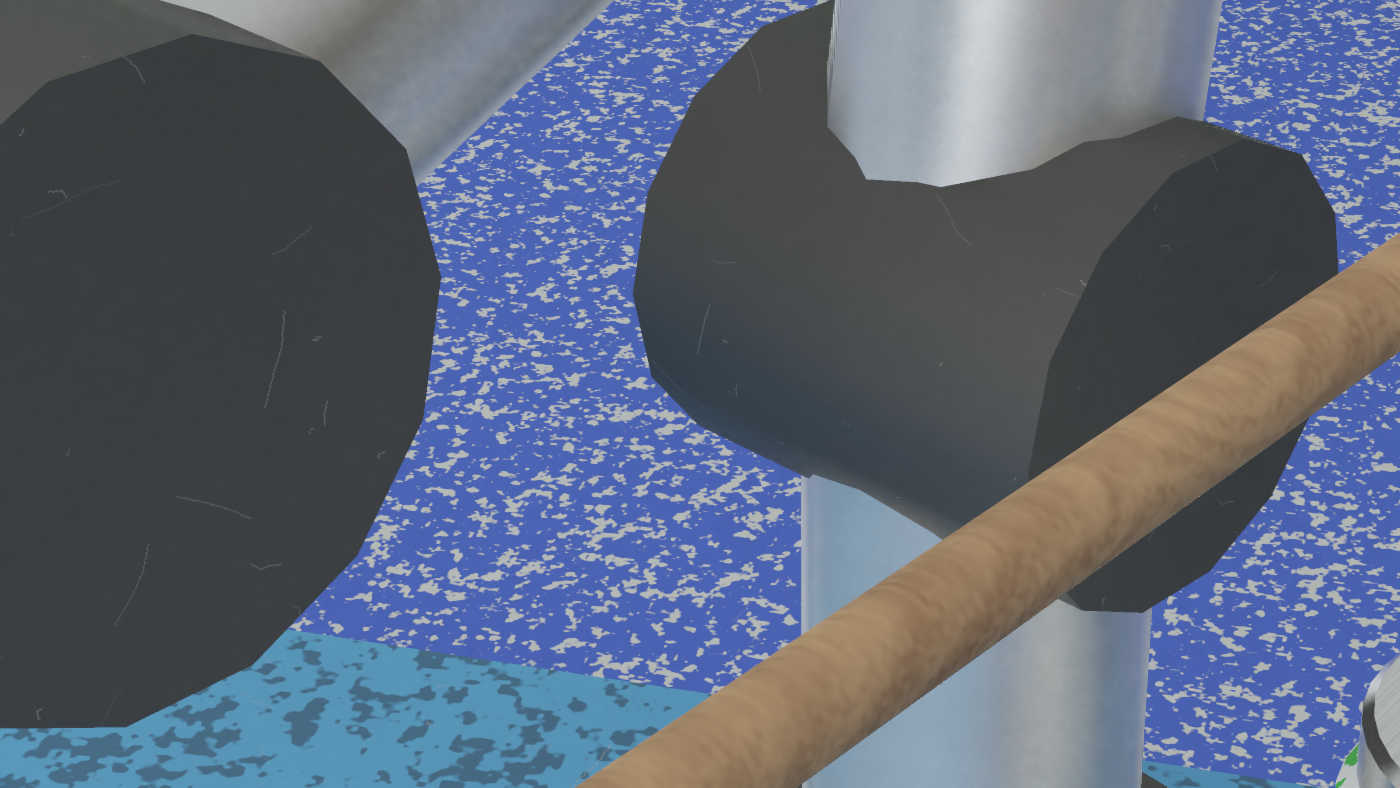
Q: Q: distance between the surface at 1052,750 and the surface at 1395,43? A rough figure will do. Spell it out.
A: Two hundred fifty-four centimetres.
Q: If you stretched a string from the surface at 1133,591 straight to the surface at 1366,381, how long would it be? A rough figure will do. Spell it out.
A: One hundred ninety centimetres.
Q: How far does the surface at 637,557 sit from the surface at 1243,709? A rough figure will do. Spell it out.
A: Forty-six centimetres.
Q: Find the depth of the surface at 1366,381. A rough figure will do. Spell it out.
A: Two hundred forty-three centimetres.
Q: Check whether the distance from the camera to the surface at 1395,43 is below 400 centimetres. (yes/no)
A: Yes.
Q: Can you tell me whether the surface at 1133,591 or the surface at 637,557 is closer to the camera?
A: The surface at 1133,591.
